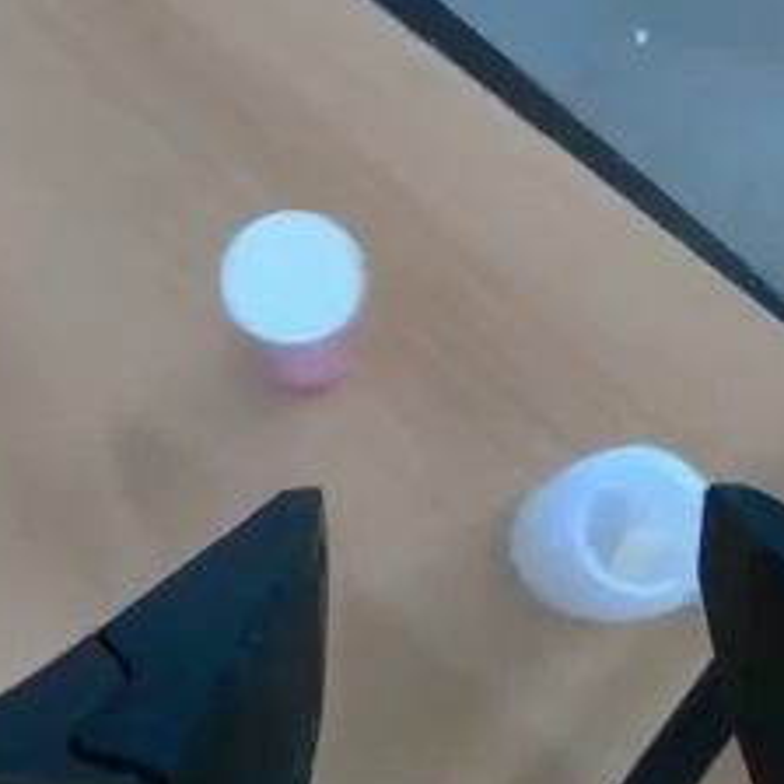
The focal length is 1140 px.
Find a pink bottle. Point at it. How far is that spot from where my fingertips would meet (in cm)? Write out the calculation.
Where the fingertips would meet: pixel (537, 531), depth ≈ 10.9 cm
Pink bottle: pixel (299, 292), depth ≈ 21.2 cm
Forward = object depth - fingertip depth = 21.2 - 10.9 = 10.3 cm
Right of the fingertips ≈ -3.4 cm
Down from the fingertips ≈ -2.7 cm
Total distance = √(forward² + right² + down²) = √(10.3² + (-3.4)² + (-2.7)²) = 11.2 cm
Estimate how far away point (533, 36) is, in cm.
137.5
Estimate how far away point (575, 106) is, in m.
1.356
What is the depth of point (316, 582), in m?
0.093
